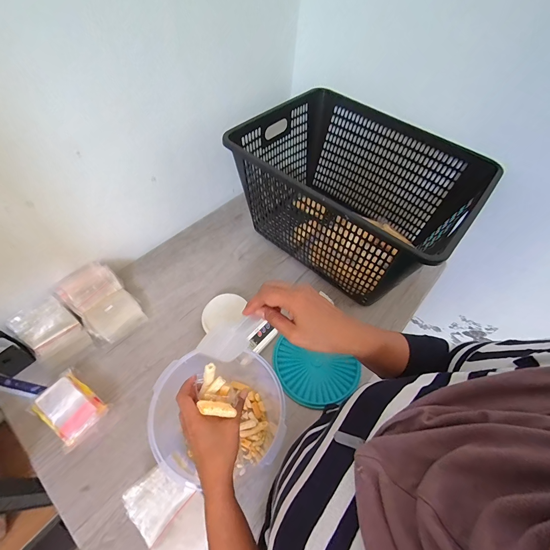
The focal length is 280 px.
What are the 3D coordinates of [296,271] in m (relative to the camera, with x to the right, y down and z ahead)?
(0.063, -0.009, 0.834)

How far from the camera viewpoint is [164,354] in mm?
678

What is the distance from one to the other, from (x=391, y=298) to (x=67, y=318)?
84.1 centimetres

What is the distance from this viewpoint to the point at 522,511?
16.0 cm

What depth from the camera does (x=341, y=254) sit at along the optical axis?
0.671m

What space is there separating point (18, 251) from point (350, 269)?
71.7cm

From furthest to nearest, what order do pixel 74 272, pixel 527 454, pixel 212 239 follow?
pixel 212 239
pixel 74 272
pixel 527 454

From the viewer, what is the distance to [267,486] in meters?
0.543

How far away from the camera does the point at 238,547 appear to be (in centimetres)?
32.6

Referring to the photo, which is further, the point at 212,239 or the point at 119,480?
the point at 212,239

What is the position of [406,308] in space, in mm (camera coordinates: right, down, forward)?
(381, 96, 826)

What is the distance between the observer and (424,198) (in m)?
0.844

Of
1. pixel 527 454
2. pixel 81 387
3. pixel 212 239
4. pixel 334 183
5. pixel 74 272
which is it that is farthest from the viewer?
pixel 334 183

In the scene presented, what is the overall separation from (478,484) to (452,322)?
1057 millimetres

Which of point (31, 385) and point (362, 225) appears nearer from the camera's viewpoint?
point (362, 225)

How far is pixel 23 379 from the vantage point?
617 mm

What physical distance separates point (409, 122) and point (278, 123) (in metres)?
0.352

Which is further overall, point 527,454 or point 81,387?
point 81,387

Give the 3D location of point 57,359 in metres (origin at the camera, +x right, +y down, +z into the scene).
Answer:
(-0.482, 0.187, 0.631)

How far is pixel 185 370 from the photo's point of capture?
56.3cm

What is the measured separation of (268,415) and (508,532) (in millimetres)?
501

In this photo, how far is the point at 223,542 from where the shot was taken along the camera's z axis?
12.86 inches

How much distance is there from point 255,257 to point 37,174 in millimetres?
522
